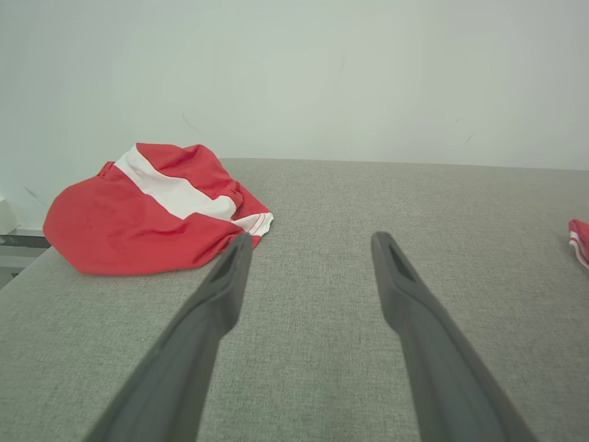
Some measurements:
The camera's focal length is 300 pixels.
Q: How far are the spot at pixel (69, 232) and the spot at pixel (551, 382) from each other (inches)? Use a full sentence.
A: Going straight from the spot at pixel (69, 232) to the spot at pixel (551, 382) covers 15.5 in.
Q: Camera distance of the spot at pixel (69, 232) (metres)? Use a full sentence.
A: In camera coordinates, the spot at pixel (69, 232) has a depth of 0.278 m.
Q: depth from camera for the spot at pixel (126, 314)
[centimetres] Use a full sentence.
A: The distance from the camera to the spot at pixel (126, 314) is 22.9 cm.
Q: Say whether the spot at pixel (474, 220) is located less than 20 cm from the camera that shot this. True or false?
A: False.
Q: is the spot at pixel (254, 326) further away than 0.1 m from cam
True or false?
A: True.
